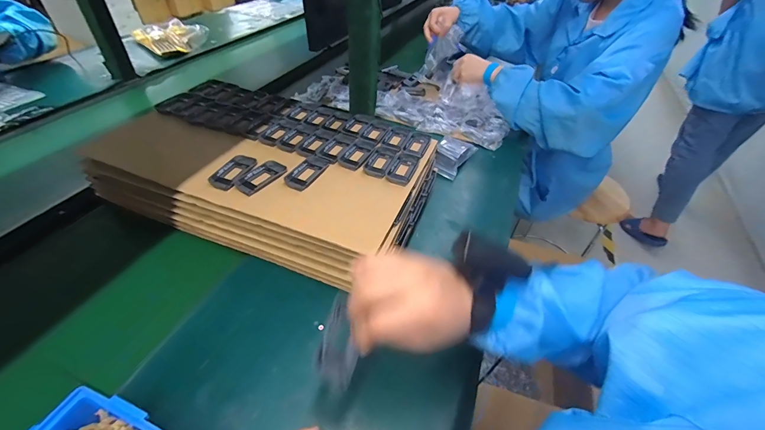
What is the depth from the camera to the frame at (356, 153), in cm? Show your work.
Opposite edges: (369, 141), (345, 167)
Actual size across the line of sight ≈ 5.8 cm
Size in the image = √((369 − 345)² + (167 − 141)²) = 35 px
Focal length ≈ 340 px
Distance from the camera = focal length × actual size / size in the image = 340 × 5.8 / 35 = 56.3 cm
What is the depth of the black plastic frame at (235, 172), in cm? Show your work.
Opposite edges: (214, 187), (250, 157)
Actual size across the line of sight ≈ 7.1 cm
Size in the image = √((250 − 214)² + (187 − 157)²) = 47 px
Distance from the camera = focal length × actual size / size in the image = 340 × 7.1 / 47 = 51.4 cm
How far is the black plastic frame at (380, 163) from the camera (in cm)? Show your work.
Opposite edges: (387, 147), (371, 176)
Actual size across the line of sight ≈ 5.3 cm
Size in the image = √((387 − 371)² + (176 − 147)²) = 33 px
Distance from the camera = focal length × actual size / size in the image = 340 × 5.3 / 33 = 54.6 cm
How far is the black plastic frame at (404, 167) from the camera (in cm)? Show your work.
Opposite edges: (411, 155), (393, 183)
Actual size across the line of sight ≈ 5.3 cm
Size in the image = √((411 − 393)² + (183 − 155)²) = 33 px
Distance from the camera = focal length × actual size / size in the image = 340 × 5.3 / 33 = 54.6 cm
